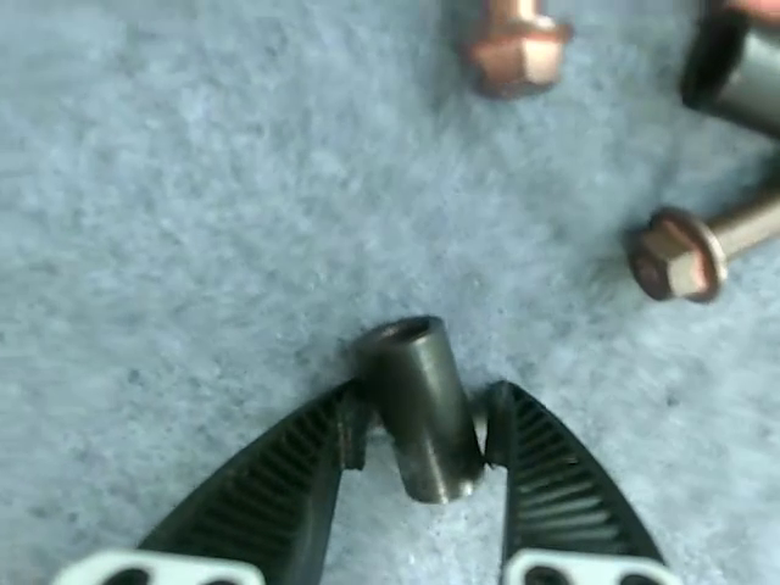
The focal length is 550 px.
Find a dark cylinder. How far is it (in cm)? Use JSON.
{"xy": [407, 368], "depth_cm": 10.2}
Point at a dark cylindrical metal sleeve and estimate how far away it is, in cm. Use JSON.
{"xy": [733, 70], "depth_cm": 9.6}
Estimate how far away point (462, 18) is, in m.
0.10
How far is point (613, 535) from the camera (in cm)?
8.3
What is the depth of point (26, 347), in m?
0.11
